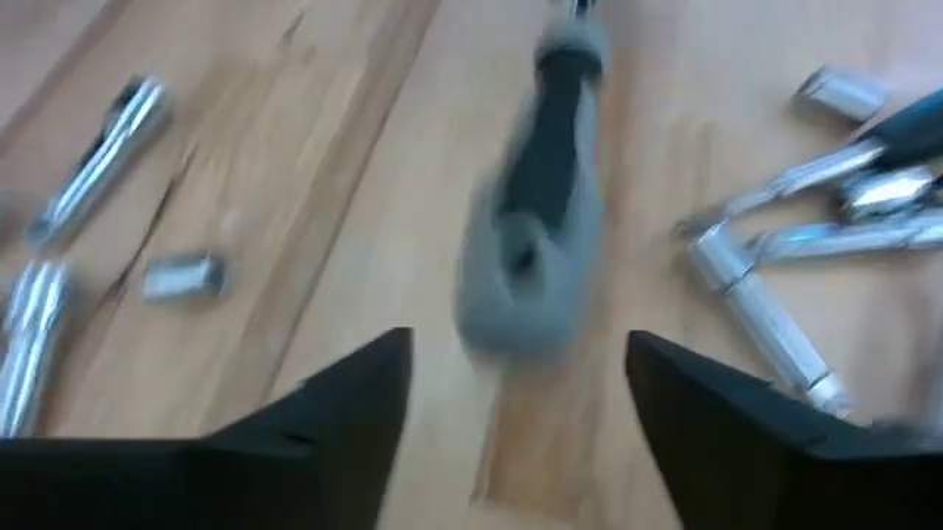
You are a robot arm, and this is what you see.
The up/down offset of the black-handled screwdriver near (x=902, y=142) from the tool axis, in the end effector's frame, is 0.04m up.
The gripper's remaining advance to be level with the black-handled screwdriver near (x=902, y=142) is 0.08m.
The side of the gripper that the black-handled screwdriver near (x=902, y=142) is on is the right.
